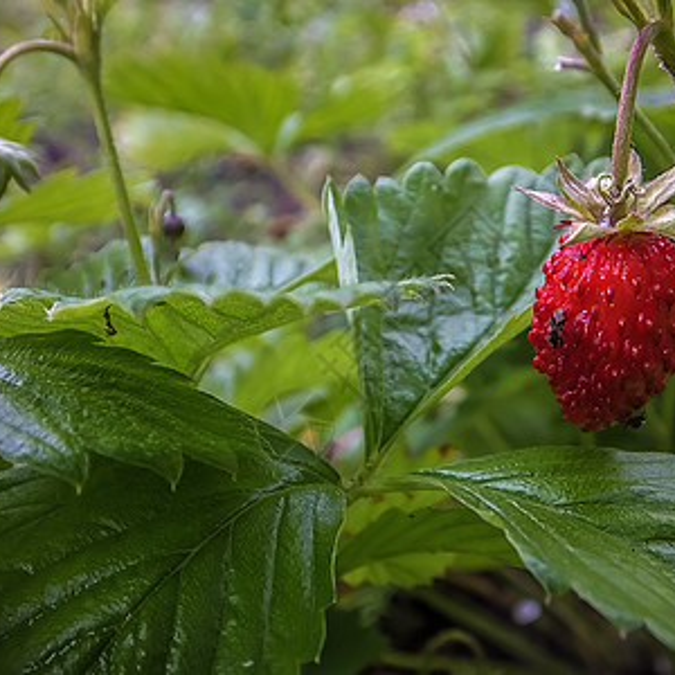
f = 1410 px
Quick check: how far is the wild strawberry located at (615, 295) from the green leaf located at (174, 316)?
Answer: 31 mm
